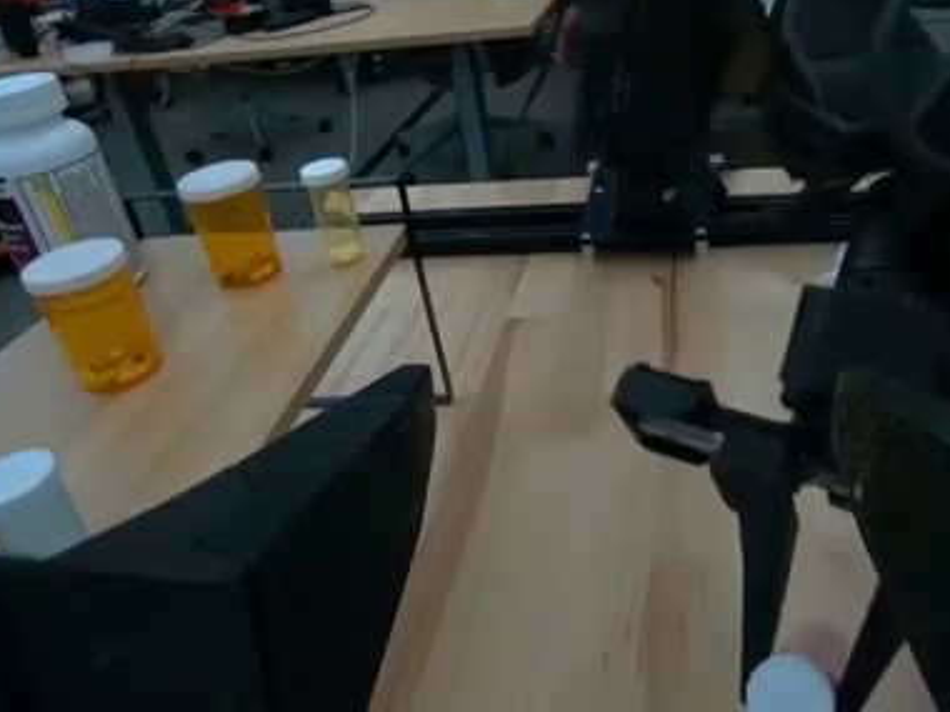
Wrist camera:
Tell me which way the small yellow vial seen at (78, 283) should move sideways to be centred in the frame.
right
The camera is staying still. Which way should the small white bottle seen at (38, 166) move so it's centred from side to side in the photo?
right
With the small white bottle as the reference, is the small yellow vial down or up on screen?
down
